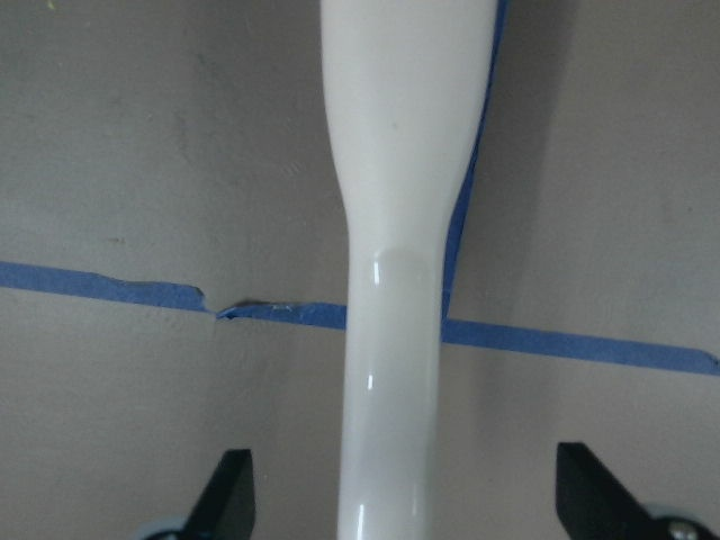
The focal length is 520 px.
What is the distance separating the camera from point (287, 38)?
0.526 feet

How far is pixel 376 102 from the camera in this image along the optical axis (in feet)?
0.381

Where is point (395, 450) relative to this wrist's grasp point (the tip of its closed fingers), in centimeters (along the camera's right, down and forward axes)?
(-0.4, -1.6, -3.8)

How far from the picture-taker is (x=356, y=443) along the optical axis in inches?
4.85

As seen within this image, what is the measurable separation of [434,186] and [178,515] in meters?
0.189

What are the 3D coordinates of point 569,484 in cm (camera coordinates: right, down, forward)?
(5.5, 5.6, 13.7)

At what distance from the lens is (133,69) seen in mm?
164

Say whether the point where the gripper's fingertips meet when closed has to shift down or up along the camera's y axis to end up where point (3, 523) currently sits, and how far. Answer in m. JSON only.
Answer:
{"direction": "down", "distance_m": 0.054}

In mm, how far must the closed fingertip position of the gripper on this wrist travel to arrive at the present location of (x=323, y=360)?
52

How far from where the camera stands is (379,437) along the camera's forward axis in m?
0.122

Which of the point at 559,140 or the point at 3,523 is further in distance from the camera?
the point at 3,523

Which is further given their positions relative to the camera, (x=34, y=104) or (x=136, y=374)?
(x=136, y=374)

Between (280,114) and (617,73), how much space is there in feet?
0.348

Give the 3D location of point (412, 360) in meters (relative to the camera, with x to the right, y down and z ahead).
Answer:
(0.012, 0.021, 0.123)

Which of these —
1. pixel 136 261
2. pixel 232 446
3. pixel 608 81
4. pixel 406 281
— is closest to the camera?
pixel 406 281

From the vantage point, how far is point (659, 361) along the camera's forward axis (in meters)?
0.195

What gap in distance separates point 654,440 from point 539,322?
2.87 inches

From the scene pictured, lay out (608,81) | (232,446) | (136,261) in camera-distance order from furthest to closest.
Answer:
(232,446) → (136,261) → (608,81)

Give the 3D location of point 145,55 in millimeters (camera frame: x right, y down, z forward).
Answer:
(-67, -68, 163)

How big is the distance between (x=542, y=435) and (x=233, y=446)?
124 millimetres

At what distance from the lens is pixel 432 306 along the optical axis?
127mm

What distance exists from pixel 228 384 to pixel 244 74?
113 mm

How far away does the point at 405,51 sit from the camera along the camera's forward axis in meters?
0.113

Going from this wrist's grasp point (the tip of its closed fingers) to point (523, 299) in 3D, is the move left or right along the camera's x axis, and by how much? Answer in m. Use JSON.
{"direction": "right", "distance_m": 0.046}

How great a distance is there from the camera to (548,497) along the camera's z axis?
21.8cm

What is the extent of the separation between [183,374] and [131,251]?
0.051 metres
